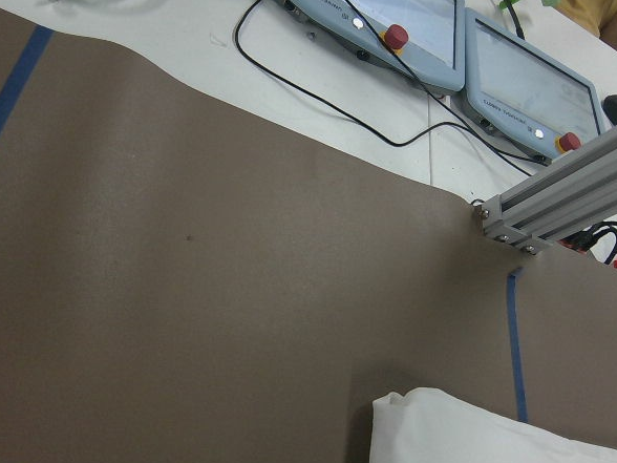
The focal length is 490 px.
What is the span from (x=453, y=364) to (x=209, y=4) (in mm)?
450

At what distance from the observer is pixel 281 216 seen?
13.46 inches

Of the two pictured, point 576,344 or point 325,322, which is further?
point 576,344

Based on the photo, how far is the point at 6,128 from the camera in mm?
277

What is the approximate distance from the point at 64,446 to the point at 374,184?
277 millimetres

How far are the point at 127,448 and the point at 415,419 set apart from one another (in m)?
0.18

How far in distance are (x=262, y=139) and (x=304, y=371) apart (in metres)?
0.17

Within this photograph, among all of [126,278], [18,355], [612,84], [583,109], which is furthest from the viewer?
[612,84]

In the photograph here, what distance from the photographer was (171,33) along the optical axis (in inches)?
19.69

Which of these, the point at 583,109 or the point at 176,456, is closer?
the point at 176,456

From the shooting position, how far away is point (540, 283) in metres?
0.45

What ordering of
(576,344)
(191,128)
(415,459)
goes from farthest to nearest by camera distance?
(576,344) → (191,128) → (415,459)

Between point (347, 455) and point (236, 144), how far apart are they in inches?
8.58

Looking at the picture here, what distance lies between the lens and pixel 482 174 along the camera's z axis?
64.7cm

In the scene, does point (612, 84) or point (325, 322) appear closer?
point (325, 322)

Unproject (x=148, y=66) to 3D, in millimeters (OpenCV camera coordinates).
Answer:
(-111, -114, 340)

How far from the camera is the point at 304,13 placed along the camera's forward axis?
0.58 meters

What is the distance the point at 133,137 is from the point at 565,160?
1.026 feet

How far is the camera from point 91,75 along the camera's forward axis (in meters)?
0.32

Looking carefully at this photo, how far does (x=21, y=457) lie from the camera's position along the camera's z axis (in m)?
0.22

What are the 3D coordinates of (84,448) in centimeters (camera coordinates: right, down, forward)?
(-10.7, 10.3, 23.1)

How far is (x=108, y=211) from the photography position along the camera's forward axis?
0.936 ft

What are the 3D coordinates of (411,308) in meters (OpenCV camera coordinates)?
(0.077, 0.057, 0.363)
